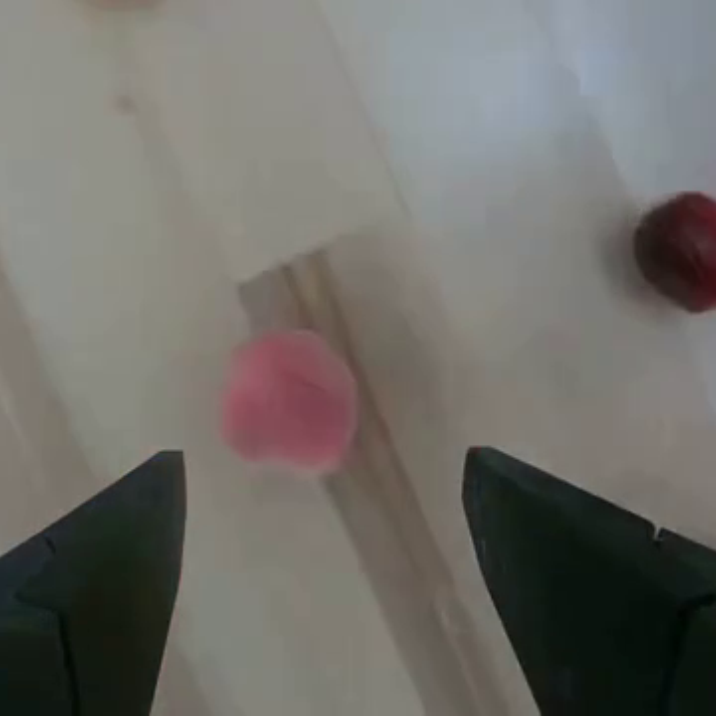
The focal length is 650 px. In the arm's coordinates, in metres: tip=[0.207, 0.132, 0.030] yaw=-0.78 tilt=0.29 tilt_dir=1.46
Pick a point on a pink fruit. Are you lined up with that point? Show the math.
Pink fruit: pixel (289, 398)
Spot straight below the gripper: (339, 429)
Error right in the picture ≈ -0.011 m
Error up in the picture ≈ 0.006 m
Picture right, in the arm's axes = (cos(yaw), sin(yaw)) = (cos(-0.78), sin(-0.78)) = (0.711, -0.703)
Picture up, in the arm's axes = (-sin(yaw), cos(yaw)) = (0.703, 0.711)
Move = error right · picture right + error up · picture up = -0.011 · (0.711, -0.703) + 0.006 · (0.703, 0.711) = (-0.004, 0.012) m
Target = tip + move = (0.207, 0.132) + (-0.004, 0.012) = (0.203, 0.144) m
Length of the move = √((-0.004)² + 0.012²) = 0.013 m
Lined up (within 0.02 m)? 0.013 < 0.02, so yes
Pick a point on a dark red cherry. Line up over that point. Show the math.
Dark red cherry: pixel (695, 251)
Spot straight below the gripper: (339, 429)
Error right in the picture ≈ 0.067 m
Error up in the picture ≈ 0.038 m
Picture right, in the arm's axes = (cos(yaw), sin(yaw)) = (cos(-0.78), sin(-0.78)) = (0.711, -0.703)
Picture up, in the arm's axes = (-sin(yaw), cos(yaw)) = (0.703, 0.711)
Move = error right · picture right + error up · picture up = 0.067 · (0.711, -0.703) + 0.038 · (0.703, 0.711) = (0.074, -0.020) m
Target = tip + move = (0.207, 0.132) + (0.074, -0.020) = (0.281, 0.112) m
Length of the move = √(0.074² + (-0.020)²) = 0.077 m
Lined up to begin with (within 0.02 m)? 0.077 ≥ 0.02, so no
